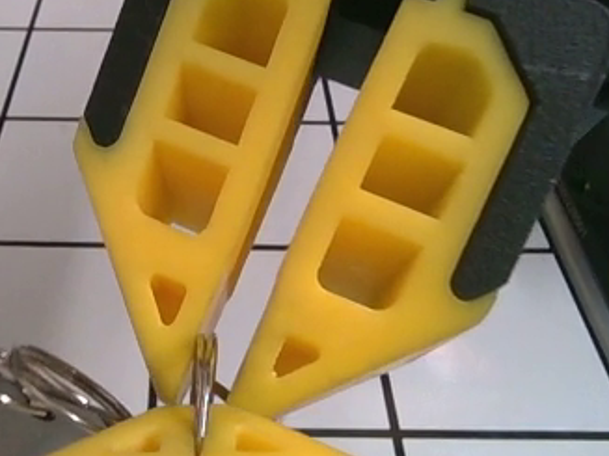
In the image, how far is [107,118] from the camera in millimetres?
97

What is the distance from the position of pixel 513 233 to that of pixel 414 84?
0.023 metres

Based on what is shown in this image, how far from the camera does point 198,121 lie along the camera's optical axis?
106mm

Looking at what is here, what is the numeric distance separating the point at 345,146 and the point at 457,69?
18mm

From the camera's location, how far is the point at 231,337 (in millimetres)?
336

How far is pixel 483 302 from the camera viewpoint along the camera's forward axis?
0.321 feet

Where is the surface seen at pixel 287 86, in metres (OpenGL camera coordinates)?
(-0.002, 0.019, -0.098)

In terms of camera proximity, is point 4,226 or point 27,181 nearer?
point 4,226

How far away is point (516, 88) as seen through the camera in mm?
98

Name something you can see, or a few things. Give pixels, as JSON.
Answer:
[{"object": "keyring", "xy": [200, 371]}]

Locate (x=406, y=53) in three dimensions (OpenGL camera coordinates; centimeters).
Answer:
(1.3, 2.3, -9.7)

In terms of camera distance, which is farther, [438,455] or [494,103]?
[438,455]

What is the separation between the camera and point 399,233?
97 mm

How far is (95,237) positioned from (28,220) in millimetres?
38

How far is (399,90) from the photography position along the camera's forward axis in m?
0.098

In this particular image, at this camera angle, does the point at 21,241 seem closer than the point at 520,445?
No

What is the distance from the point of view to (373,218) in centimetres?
9.7
